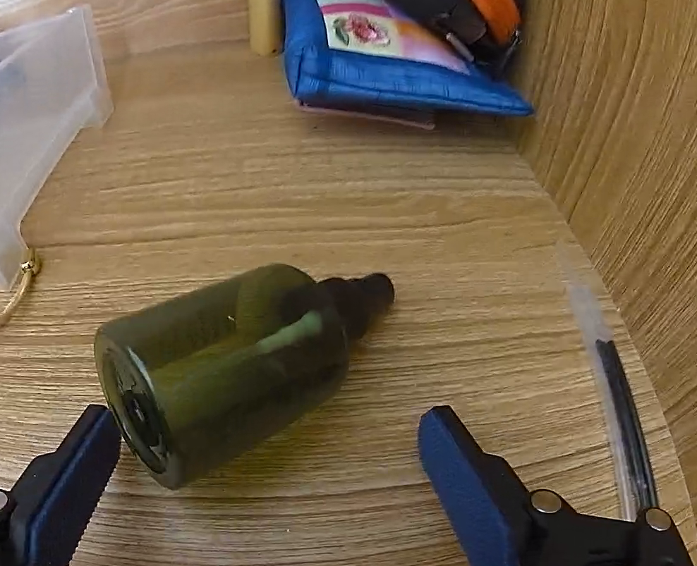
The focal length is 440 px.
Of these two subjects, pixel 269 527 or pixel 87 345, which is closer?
pixel 269 527

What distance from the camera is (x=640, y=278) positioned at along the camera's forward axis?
152 mm

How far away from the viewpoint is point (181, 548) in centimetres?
9.3

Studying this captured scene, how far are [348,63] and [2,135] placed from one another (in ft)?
0.52

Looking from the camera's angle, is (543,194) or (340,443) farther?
(543,194)

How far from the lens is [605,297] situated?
17.1cm

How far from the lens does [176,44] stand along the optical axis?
1.055ft

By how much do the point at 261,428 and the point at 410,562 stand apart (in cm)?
5.6

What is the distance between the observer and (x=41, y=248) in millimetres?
158

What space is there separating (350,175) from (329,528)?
0.514 ft

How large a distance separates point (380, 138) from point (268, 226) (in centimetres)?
9.4

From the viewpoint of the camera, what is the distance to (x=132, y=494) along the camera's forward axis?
0.10 meters

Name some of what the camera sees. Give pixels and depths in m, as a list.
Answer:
- dark green bottle [233, 367]: 0.088 m
- blue patchwork pouch [382, 50]: 0.191 m

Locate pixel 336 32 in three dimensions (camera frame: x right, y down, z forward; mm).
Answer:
(-1, -122, 188)

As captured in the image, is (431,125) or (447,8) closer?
(447,8)

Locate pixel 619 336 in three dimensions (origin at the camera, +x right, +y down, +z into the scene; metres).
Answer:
(0.116, 0.021, 0.158)

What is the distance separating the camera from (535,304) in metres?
0.16

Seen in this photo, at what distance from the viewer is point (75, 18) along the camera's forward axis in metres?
0.17
